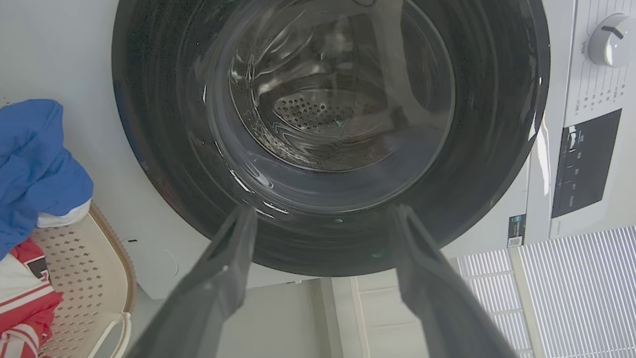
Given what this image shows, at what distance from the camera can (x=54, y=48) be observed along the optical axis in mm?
425

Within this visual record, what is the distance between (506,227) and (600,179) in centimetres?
15.5

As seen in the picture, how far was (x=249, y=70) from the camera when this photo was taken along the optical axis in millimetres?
457

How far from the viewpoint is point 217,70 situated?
0.439m

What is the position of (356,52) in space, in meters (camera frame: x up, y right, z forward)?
(0.162, 0.049, 0.439)

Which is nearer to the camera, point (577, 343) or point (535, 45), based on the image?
point (535, 45)

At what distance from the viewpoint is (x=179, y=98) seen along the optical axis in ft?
1.392

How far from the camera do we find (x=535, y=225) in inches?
20.87

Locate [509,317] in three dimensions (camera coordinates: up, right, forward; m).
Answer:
(-0.668, 0.922, 1.563)

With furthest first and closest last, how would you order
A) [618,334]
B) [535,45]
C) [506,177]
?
[618,334] → [506,177] → [535,45]

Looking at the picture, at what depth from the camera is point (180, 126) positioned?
438mm

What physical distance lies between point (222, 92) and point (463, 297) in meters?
0.445

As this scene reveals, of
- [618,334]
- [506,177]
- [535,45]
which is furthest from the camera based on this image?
[618,334]

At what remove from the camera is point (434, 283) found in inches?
2.94

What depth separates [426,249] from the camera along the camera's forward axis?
84 millimetres

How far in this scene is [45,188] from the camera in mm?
402

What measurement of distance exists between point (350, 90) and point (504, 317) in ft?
5.197

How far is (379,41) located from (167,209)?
1.344 feet

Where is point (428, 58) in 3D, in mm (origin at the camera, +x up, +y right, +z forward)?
(146, 134, 413)

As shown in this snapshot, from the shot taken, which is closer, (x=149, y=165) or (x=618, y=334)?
(x=149, y=165)

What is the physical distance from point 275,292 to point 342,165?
3.477 feet

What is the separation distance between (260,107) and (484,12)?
0.980 ft
